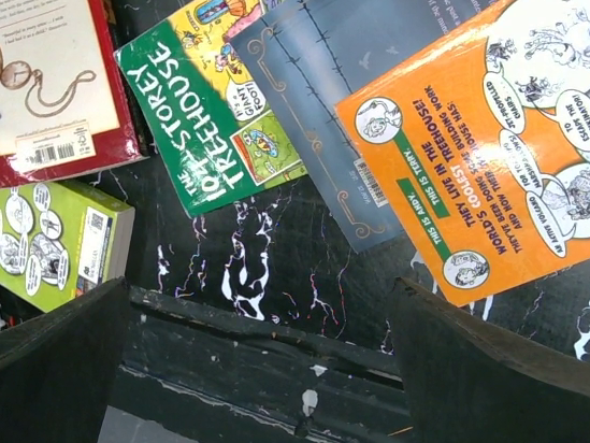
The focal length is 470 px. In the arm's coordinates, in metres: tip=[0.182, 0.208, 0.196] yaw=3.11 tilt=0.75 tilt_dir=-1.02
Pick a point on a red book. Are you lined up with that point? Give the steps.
Red book: pixel (29, 16)
Spot straight below the gripper: (358, 200)
Gap right in the image ≈ -0.266 m
Gap up in the image ≈ 0.121 m
Image right, in the arm's axes = (cos(yaw), sin(yaw)) = (cos(3.11), sin(3.11)) = (-1.000, 0.032)
Image up, in the arm's axes = (-sin(yaw), cos(yaw)) = (-0.032, -1.000)
Move = gap right × image right + gap up × image up = -0.266 × (-1.000, 0.032) + 0.121 × (-0.032, -1.000) = (0.262, -0.130) m
Target = tip + move = (0.182, 0.208) + (0.262, -0.130) = (0.444, 0.078) m
Distance to move = √(0.262² + (-0.130)²) = 0.292 m
Lined up (within 0.02 m)? 0.292 ≥ 0.02, so no
